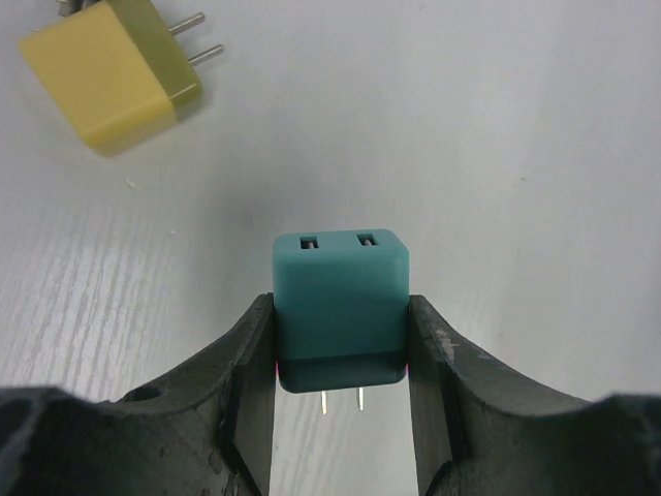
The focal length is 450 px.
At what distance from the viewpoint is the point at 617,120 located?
9.80 inches

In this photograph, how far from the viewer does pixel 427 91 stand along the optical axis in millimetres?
213

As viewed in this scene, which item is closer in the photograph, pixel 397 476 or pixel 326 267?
pixel 326 267

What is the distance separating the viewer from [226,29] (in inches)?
7.33

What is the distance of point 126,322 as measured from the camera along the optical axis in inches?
6.90

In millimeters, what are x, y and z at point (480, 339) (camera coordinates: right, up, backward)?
(76, -46, -222)

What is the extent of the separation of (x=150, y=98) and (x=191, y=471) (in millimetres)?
129

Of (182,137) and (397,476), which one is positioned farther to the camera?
(397,476)

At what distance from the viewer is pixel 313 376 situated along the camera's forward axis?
0.132 metres

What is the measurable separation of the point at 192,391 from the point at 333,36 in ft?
0.567

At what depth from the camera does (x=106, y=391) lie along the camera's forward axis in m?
0.173

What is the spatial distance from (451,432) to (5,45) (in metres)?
0.192

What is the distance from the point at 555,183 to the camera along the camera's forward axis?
23.6 cm

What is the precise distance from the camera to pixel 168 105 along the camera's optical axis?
158 mm

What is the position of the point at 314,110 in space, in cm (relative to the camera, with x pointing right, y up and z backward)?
(-0.7, 6.1, -19.7)

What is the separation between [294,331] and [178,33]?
13.1cm

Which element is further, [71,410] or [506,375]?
[506,375]

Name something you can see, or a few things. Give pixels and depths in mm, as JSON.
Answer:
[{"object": "teal plug", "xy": [341, 279], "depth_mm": 126}, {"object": "yellow plug", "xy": [108, 78], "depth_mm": 149}]
